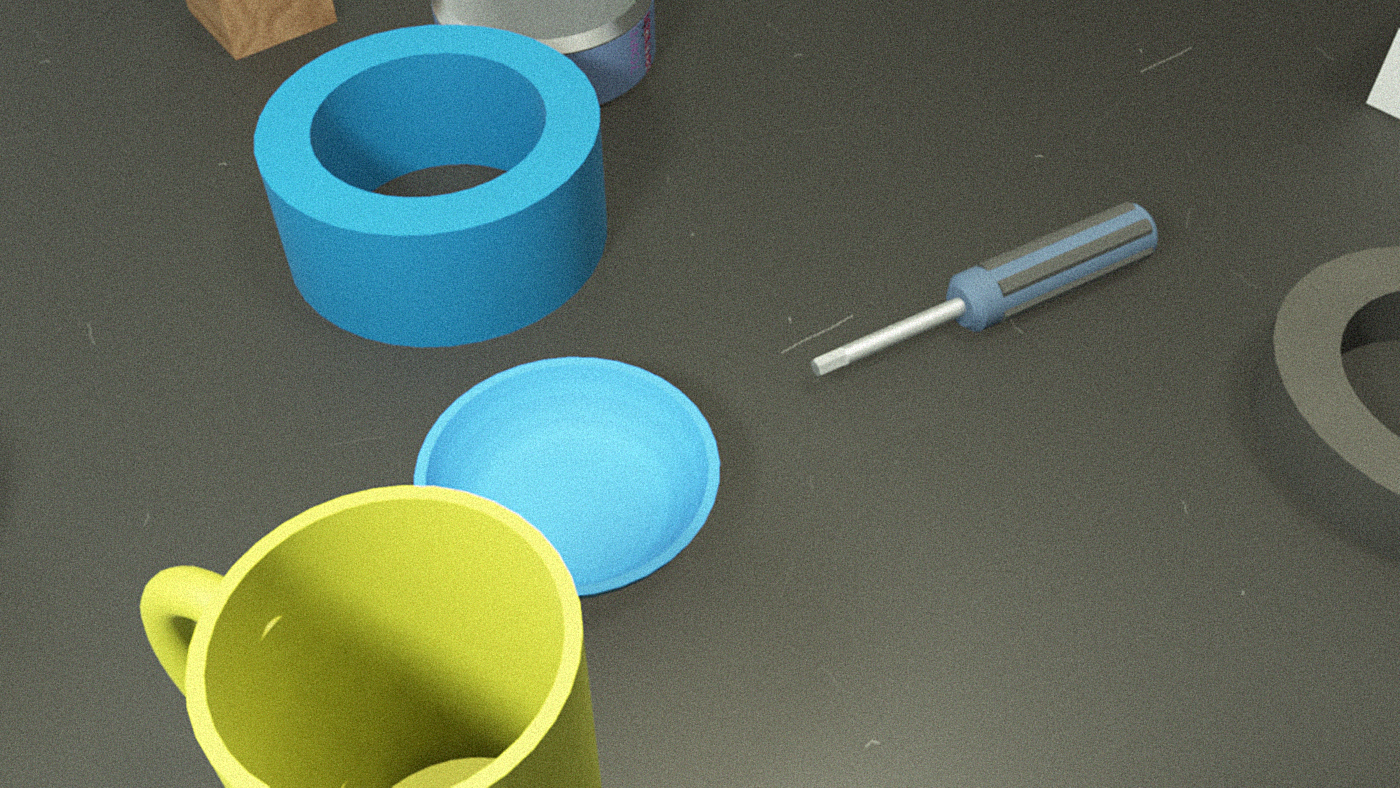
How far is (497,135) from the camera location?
48.6 cm

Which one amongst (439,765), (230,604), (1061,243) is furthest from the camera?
(1061,243)

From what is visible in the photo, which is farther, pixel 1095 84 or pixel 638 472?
pixel 1095 84

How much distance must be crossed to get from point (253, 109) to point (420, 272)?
156 mm

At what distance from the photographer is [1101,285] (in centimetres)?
45.7

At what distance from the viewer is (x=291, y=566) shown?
0.848 feet

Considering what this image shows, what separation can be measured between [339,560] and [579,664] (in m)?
0.060

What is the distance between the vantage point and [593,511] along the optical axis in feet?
1.278

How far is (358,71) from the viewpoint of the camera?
1.500 ft

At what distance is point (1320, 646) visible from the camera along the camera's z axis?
36.5 centimetres

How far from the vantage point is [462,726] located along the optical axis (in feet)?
1.071

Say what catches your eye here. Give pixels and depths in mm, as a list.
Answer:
- screwdriver [1021,280]: 431 mm
- bowl [583,463]: 401 mm

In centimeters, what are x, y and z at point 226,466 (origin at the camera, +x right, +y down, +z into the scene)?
(-14.1, 2.2, 40.6)

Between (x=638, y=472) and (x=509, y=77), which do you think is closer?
(x=638, y=472)

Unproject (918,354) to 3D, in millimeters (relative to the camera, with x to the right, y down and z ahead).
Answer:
(70, -13, 436)

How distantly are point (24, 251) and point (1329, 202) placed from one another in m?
0.459

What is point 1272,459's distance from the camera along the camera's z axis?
0.406m

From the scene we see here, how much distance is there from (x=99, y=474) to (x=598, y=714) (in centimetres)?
17.2
